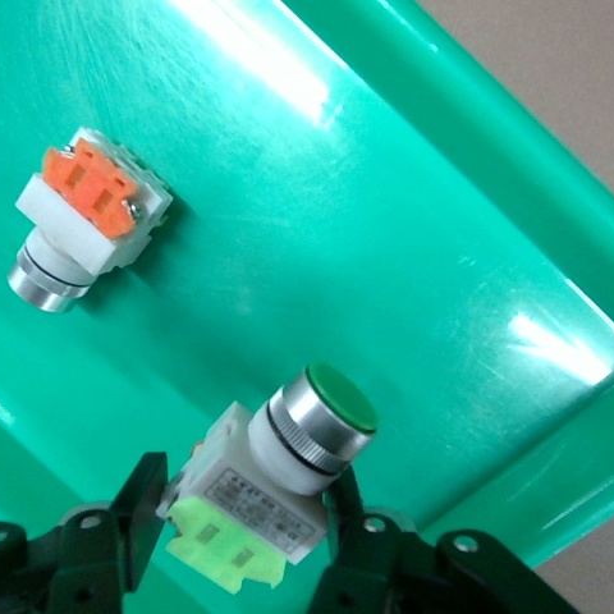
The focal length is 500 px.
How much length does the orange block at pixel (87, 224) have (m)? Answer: Roughly 0.063 m.
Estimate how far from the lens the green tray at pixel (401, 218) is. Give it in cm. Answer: Roughly 17.1 cm.
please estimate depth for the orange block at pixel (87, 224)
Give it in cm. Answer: Roughly 15.9 cm.
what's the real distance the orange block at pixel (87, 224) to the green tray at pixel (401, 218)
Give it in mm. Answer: Roughly 104 mm.
